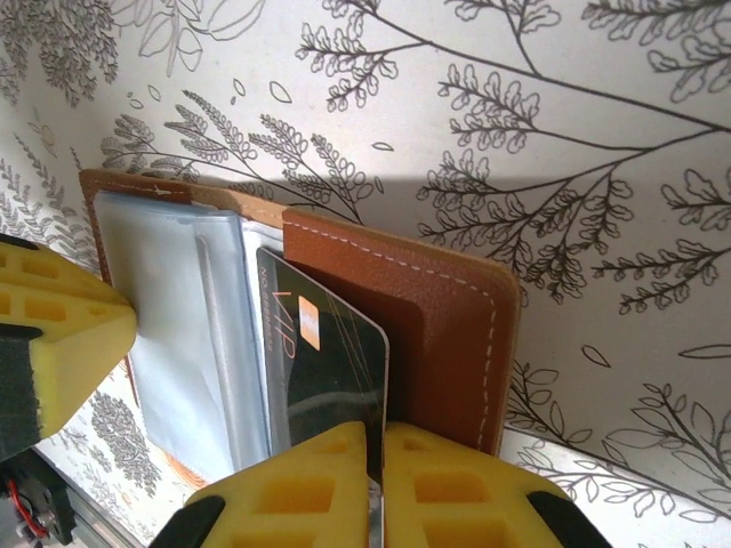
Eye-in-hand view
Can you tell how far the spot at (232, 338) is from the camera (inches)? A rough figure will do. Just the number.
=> 5
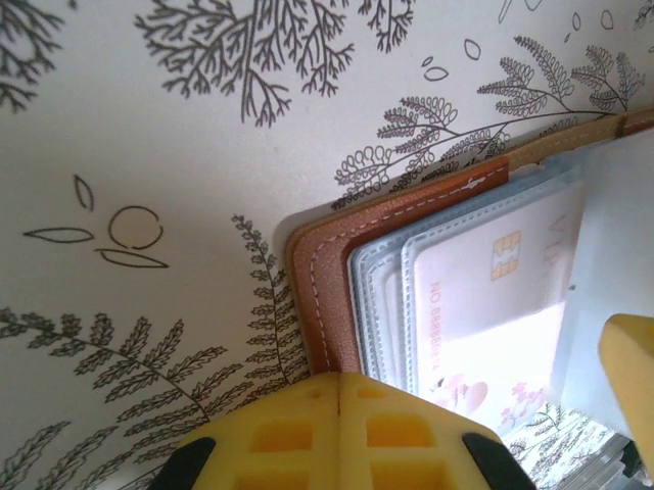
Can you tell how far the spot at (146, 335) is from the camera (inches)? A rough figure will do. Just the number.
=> 3
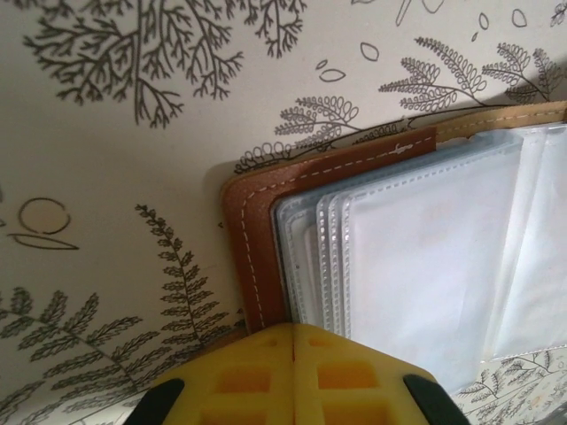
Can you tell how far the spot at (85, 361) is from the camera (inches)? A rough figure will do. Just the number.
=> 3
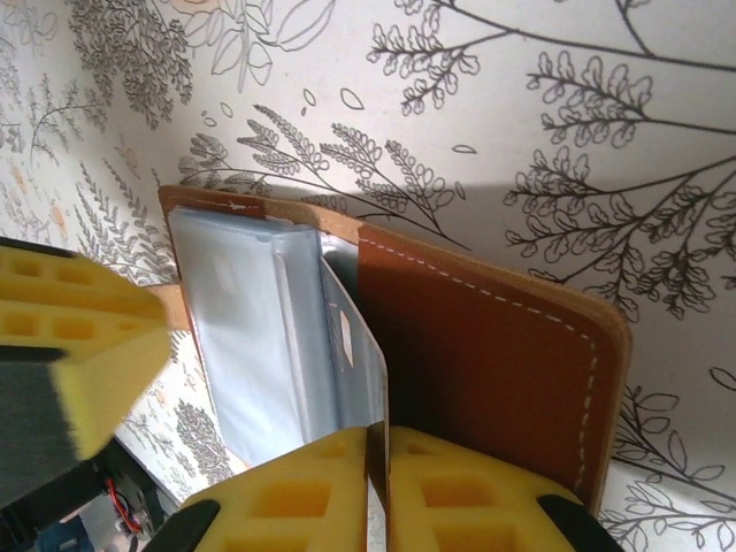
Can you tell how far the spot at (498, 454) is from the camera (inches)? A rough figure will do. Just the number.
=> 3
